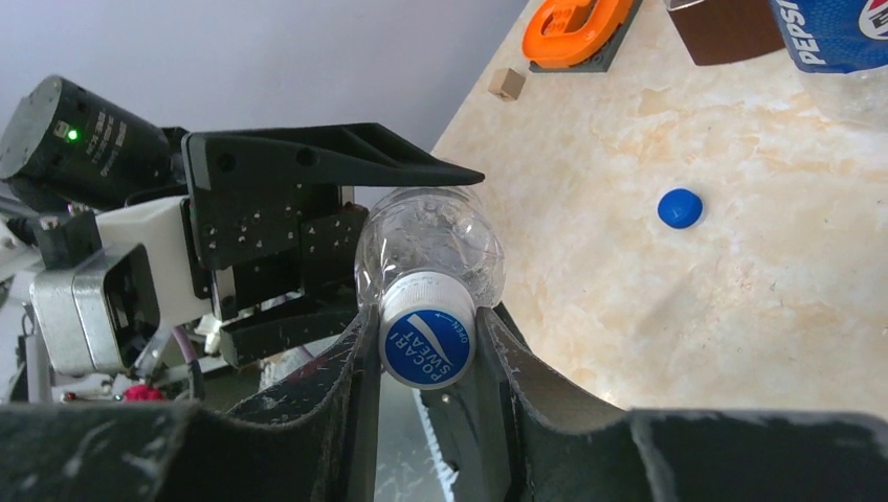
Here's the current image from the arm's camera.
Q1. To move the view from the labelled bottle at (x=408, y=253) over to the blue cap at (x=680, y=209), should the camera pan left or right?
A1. right

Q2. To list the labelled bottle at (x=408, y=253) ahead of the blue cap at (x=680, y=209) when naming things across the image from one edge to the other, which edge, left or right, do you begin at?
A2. left

